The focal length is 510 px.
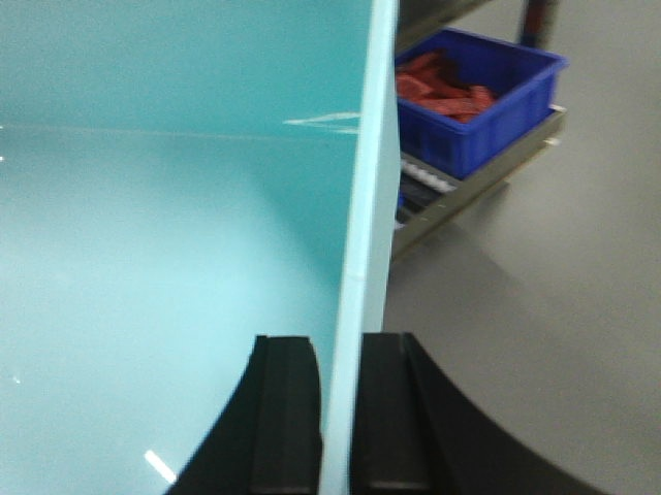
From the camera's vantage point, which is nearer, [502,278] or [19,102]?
[19,102]

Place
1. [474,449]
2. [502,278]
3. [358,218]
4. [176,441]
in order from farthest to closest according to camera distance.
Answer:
[502,278] > [176,441] > [358,218] > [474,449]

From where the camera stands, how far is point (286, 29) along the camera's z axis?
21.7 centimetres

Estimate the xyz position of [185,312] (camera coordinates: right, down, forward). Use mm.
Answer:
(-60, 34, 212)

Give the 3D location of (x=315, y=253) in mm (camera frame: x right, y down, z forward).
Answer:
(-6, 10, 230)

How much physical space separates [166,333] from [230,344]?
0.088ft

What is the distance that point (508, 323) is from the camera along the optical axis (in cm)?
132.3

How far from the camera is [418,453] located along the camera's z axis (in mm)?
83

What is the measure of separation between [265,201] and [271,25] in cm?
7.6

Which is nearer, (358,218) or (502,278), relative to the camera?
(358,218)

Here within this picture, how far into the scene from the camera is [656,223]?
1236 mm

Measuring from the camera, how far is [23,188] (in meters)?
0.231

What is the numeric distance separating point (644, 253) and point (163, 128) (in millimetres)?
1542

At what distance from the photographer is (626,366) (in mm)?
1251

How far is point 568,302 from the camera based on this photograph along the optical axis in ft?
4.281

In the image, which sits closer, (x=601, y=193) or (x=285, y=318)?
(x=285, y=318)

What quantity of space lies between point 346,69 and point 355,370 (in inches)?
6.24

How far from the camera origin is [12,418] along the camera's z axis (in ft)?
0.669

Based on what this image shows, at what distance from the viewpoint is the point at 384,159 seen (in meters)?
0.150

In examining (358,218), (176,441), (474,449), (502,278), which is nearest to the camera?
(474,449)

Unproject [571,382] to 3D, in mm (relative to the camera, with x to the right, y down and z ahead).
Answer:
(554, 349, 1182)

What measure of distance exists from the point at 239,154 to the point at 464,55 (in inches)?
66.17

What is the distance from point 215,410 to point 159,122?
4.97 inches
